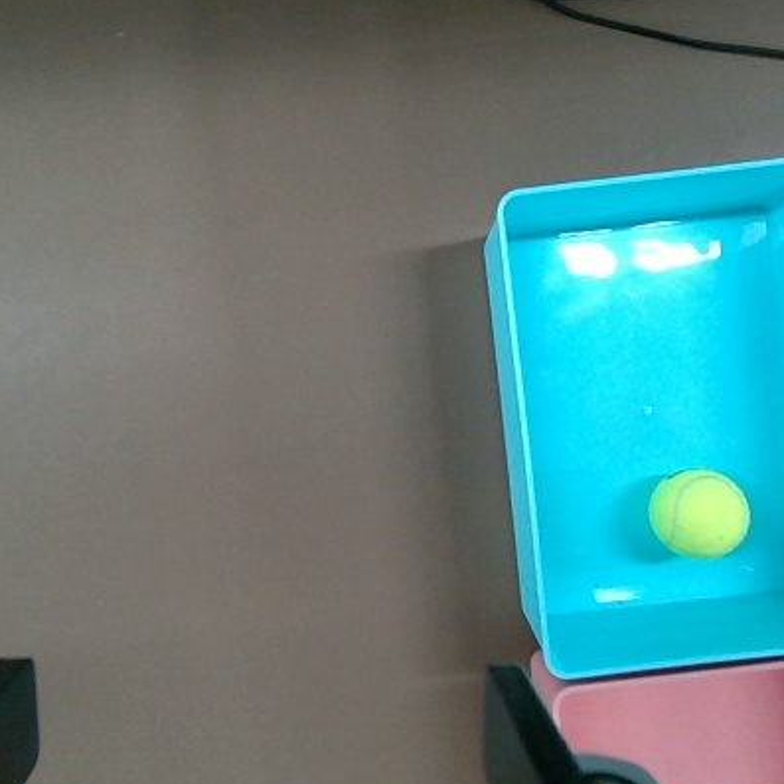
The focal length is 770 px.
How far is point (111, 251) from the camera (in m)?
0.599
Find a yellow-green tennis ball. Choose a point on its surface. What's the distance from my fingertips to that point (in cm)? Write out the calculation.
Where the fingertips would meet: at (266, 682), depth ≈ 16.4 cm
Yellow-green tennis ball: at (700, 514), depth ≈ 53.0 cm
Forward = object depth - fingertip depth = 53.0 - 16.4 = 36.6 cm
Right of the fingertips ≈ 27.8 cm
Down from the fingertips ≈ 1.7 cm
Distance = √(forward² + right² + down²) = √(36.6² + 27.8² + 1.7²) = 46.0 cm
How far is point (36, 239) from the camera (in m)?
0.601
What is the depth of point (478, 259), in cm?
58.9
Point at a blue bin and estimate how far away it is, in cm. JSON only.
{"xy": [692, 316], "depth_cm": 58.4}
